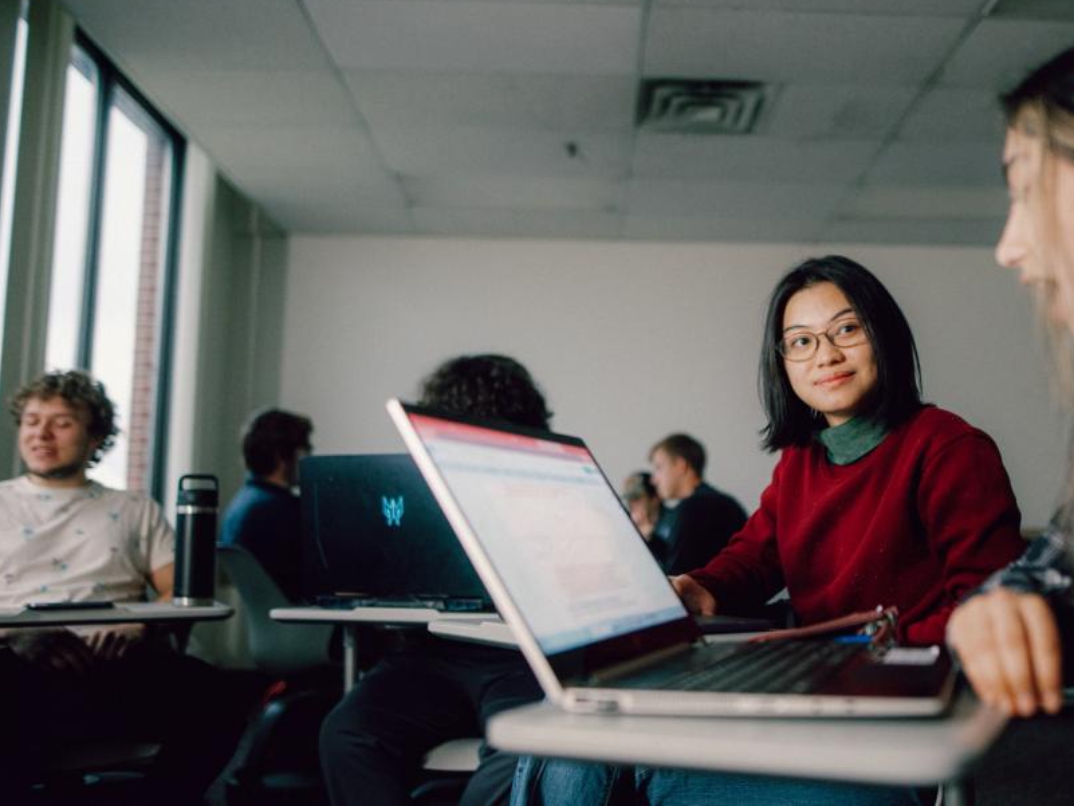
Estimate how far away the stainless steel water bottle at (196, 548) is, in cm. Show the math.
Opposite edges: (198, 473), (194, 606)
Physical size ~ 30.1 cm
Size in pixels = sqrt((198 - 194)**2 + (606 - 473)**2) = 133 px
Focal length ~ 1050 px
Distance = focal length * physical size / size in pixels = 1050 * 30.1 / 133 = 237.6 cm
